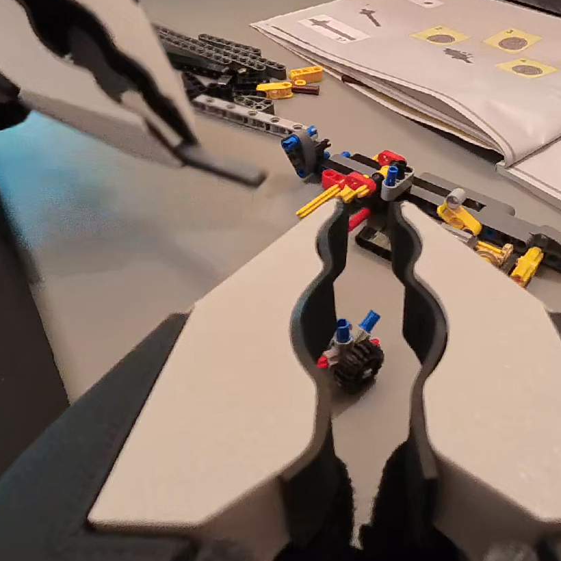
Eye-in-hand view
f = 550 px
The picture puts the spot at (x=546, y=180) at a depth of 11.0in.
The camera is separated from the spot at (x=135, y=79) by 9.9in.
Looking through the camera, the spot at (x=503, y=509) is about 2.4in away.
